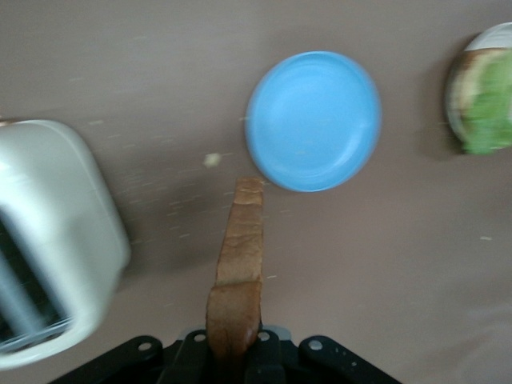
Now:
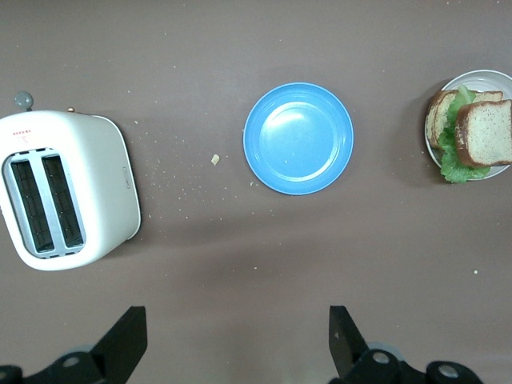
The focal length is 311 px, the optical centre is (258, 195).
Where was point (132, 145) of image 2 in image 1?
[97, 153]
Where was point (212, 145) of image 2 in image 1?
[205, 142]
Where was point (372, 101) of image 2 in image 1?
[393, 66]
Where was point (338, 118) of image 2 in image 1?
[358, 92]
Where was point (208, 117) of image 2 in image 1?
[196, 105]
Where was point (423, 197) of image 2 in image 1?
[444, 171]
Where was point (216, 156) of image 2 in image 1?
[212, 156]
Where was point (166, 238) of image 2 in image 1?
[161, 263]
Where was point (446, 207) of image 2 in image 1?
[465, 179]
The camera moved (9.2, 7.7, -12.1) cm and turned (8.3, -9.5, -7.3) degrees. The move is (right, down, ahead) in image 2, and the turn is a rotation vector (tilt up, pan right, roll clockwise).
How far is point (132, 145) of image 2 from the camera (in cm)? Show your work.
Match in image 1: (97, 153)
Lens distortion: small
Corrected for the turn = (97, 153) rotated by (-8.3, 9.5, 7.3) degrees = (162, 184)
Disparity in y = 184 - 145 = 39 px
Pixels from centre = 184 - 195 = -11 px
Depth = (focal length * move down - pixels from centre * move ahead) / disparity = (311 * 7.7 - (-11) * (-12.1)) / 39 = (2394.7 - 133.1) / 39 = 2261.6 / 39 = 58.0 cm
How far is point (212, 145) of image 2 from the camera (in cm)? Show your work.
Match in image 1: (205, 142)
Lens distortion: small
Corrected for the turn = (205, 142) rotated by (-8.3, 9.5, 7.3) degrees = (262, 185)
Disparity in x = 262 - 212 = 50 px
Pixels from centre = 262 - 258 = 4 px
Depth = (focal length * move right - pixels from centre * move ahead) / disparity = (311 * 9.2 - 4 * (-12.1)) / 50 = (2861.2 - (-48.4)) / 50 = 2909.6 / 50 = 58.2 cm
